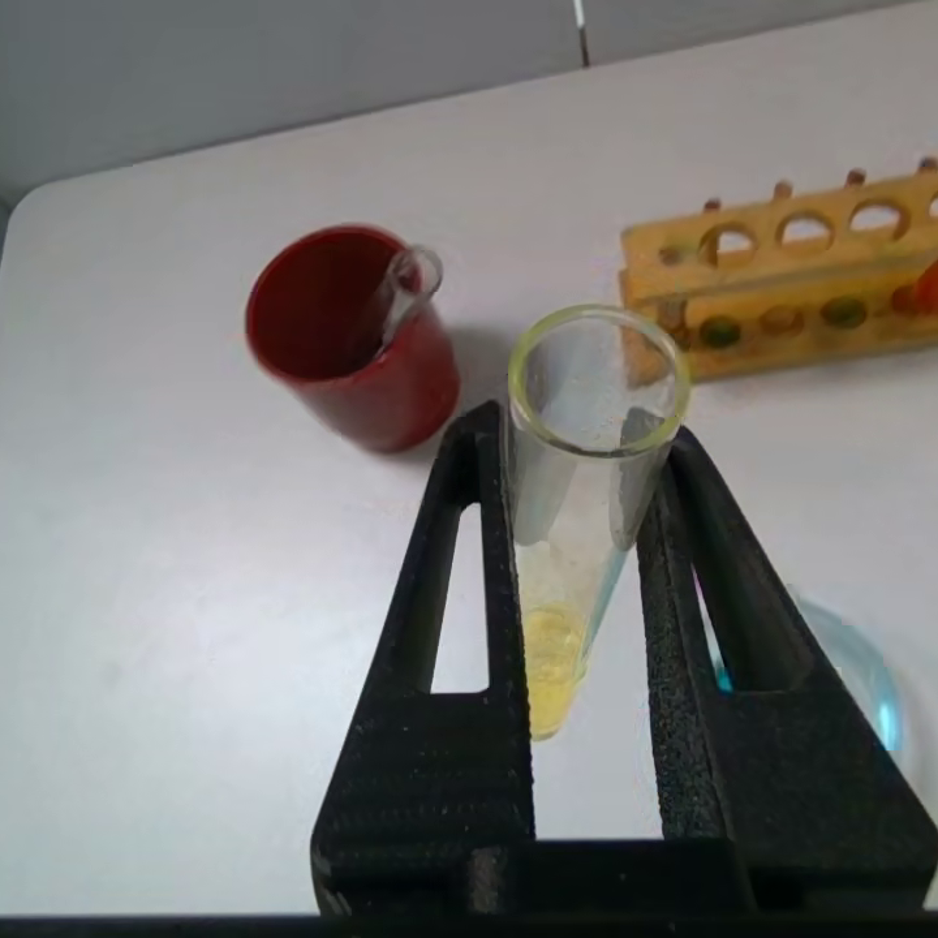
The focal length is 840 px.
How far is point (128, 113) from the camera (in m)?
0.521
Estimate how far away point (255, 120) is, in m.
0.532
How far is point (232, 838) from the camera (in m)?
0.382
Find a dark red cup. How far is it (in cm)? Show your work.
Position in the image: (383, 395)
Opposite edges: (301, 239), (398, 450)
Size in the image = √((398 − 301)² + (450 − 239)²) = 232 px
Real size ≈ 11.0 cm
Distance from the camera = focal length × real size ÷ size in the image = 840 × 11.0 ÷ 232 = 39.8 cm
